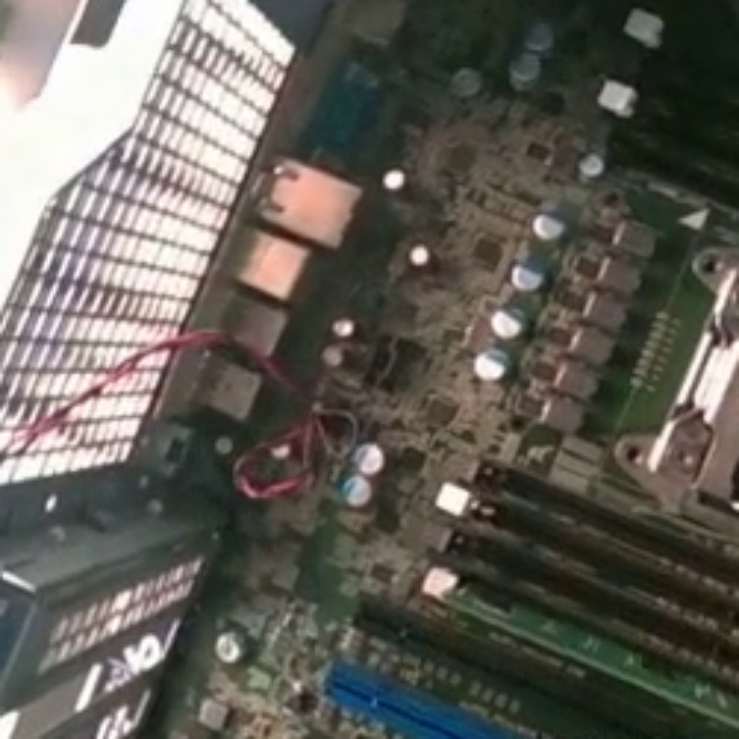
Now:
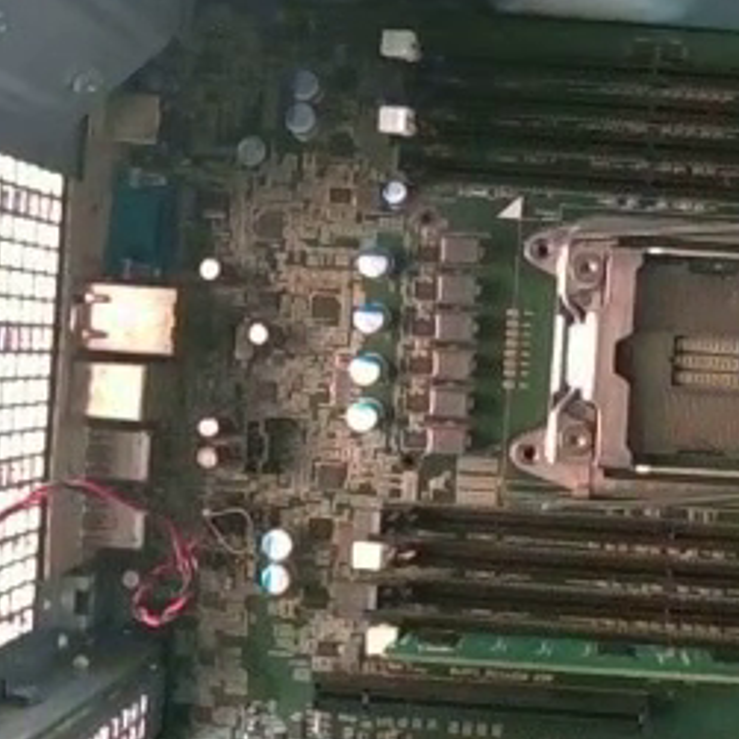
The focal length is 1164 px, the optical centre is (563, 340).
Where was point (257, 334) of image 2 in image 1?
[418, 255]
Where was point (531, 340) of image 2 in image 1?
[672, 347]
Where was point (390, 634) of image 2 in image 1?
[449, 580]
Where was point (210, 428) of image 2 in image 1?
[344, 329]
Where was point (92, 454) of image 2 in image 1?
[226, 318]
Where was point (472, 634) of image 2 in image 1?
[524, 607]
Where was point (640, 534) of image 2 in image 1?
[714, 567]
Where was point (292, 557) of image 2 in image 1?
[379, 476]
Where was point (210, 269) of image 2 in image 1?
[394, 180]
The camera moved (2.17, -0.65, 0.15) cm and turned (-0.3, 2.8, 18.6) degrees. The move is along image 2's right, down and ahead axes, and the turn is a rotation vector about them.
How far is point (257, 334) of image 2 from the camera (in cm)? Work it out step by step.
Match in image 1: (418, 255)
Lens distortion: small
Without the rotation = (418, 255) rotated by (0.3, -2.8, -18.6) degrees = (340, 309)
Shift in x = 340 - 257 = 83 px
Pixels from centre = 340 - 563 = -223 px
Depth = (focal length * move right - pixels from centre * move ahead) / shift = (1164 * 2.17 - (-223) * 0.15) / 83 = (2525.88 - (-33.45)) / 83 = 2559.33 / 83 = 30.8 cm
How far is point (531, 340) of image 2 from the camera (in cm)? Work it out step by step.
Match in image 1: (672, 347)
Lens distortion: small
Without the rotation = (672, 347) rotated by (0.3, -2.8, -18.6) degrees = (611, 315)
Shift in x = 611 - 531 = 80 px
Pixels from centre = 611 - 563 = 48 px
Depth = (focal length * move right - pixels from centre * move ahead) / shift = (1164 * 2.17 - 48 * 0.15) / 80 = (2525.88 - 7.2) / 80 = 2518.68 / 80 = 31.5 cm
